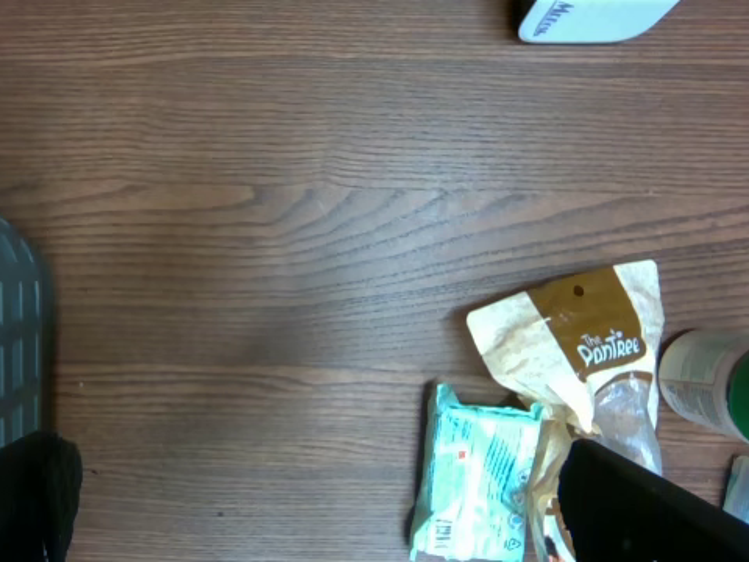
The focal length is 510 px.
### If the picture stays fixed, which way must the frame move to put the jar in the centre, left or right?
right

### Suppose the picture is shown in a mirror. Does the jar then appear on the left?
yes

